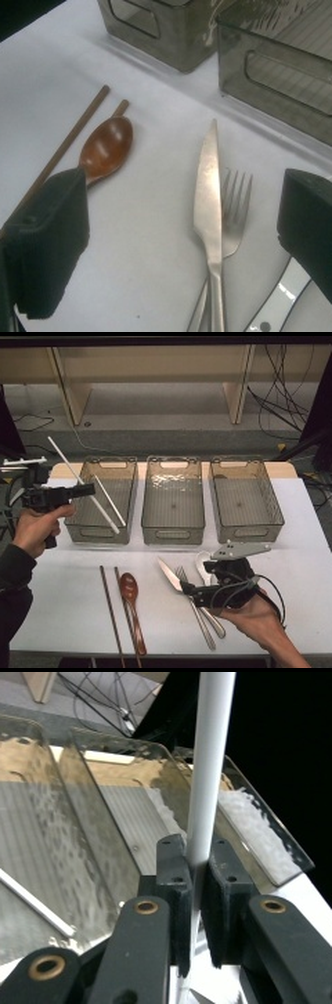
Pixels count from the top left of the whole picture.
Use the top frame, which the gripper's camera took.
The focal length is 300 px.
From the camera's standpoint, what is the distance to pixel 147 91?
32.5cm

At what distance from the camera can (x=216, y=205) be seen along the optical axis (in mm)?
223

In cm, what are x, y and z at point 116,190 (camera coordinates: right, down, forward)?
(-4.3, 2.1, 26.3)

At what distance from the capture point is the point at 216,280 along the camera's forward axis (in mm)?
199

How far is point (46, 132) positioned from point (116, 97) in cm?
8.4

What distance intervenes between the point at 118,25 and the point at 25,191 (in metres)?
0.225

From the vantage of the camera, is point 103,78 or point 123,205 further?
point 103,78

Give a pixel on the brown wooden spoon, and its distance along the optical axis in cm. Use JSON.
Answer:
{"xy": [104, 147], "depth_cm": 26.7}

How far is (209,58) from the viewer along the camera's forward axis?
33.7 centimetres

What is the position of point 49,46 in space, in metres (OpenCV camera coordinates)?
(-0.160, -0.164, 0.405)

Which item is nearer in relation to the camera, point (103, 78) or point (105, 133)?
point (105, 133)

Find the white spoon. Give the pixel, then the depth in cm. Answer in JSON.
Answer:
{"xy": [289, 291], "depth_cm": 19.6}

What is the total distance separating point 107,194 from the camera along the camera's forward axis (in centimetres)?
26.2

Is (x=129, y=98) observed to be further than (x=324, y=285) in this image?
Yes

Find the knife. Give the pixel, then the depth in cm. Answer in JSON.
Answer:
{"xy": [208, 187], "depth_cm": 23.0}

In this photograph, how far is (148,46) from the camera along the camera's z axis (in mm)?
343

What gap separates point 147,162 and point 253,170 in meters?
0.093

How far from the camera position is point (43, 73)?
372mm

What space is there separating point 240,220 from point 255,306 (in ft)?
0.195

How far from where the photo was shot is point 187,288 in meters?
0.209
